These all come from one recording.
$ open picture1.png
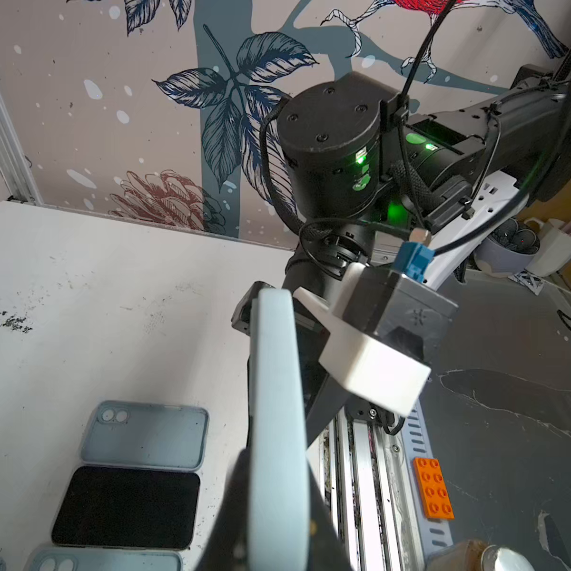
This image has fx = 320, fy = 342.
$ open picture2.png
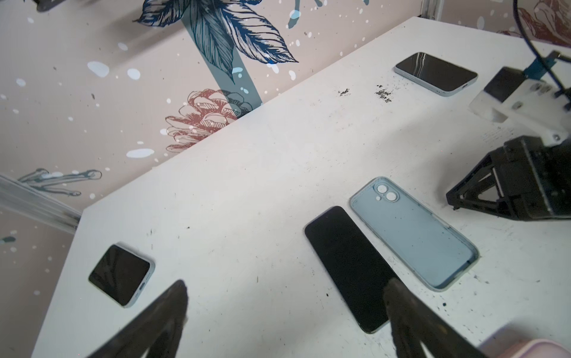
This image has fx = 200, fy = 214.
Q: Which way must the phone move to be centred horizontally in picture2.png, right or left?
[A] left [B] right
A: A
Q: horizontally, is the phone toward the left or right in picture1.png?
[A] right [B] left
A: B
